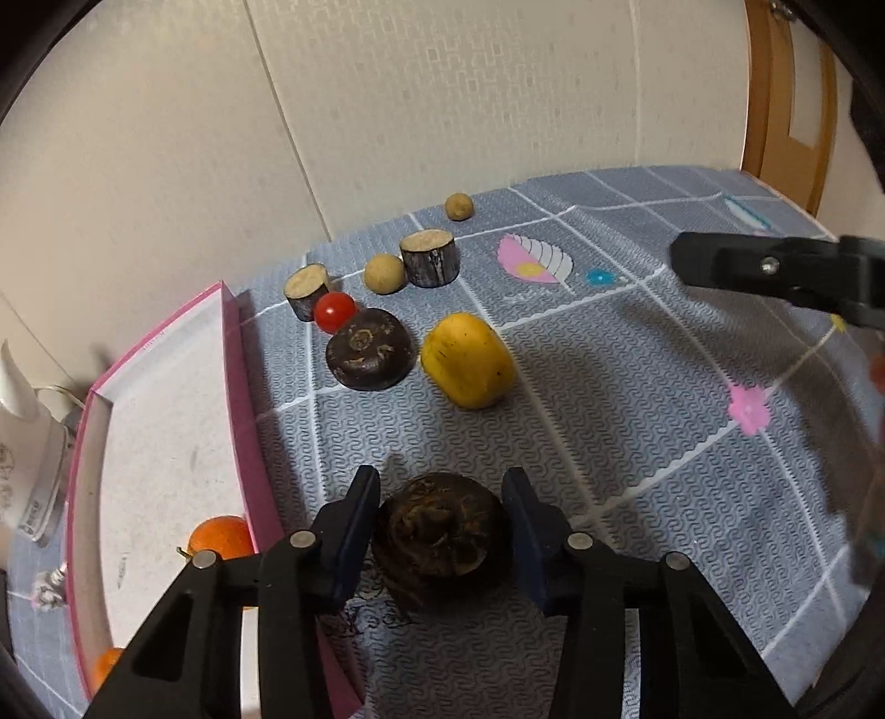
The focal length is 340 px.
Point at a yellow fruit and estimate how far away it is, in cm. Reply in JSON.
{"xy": [468, 360], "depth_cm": 14.3}
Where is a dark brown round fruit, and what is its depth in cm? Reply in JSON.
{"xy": [440, 540], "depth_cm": 9.3}
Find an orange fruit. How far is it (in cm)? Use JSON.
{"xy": [222, 537], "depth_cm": 9.6}
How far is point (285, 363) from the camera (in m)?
0.20
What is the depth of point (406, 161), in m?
0.26
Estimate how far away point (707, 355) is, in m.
0.15
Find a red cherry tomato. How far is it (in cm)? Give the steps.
Position in the image: (333, 311)
Edges: (317, 326), (347, 295)
Size in pixels = √((347 - 317)² + (326 - 295)²) = 43 px
Real size ≈ 2.5 cm
Depth = focal length × real size / size in pixels = 340 × 2.5 / 43 = 19.8 cm
